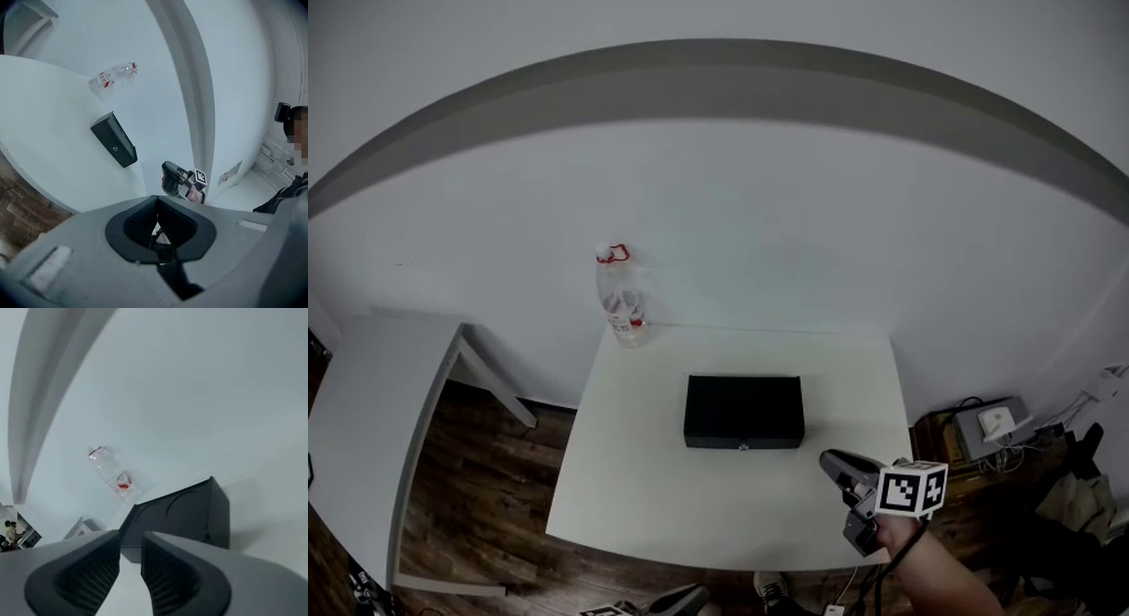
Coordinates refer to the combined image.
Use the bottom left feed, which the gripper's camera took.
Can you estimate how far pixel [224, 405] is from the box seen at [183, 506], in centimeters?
Approx. 28.2 cm
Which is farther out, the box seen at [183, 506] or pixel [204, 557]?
The box seen at [183, 506]
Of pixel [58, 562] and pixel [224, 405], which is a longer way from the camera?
Pixel [224, 405]
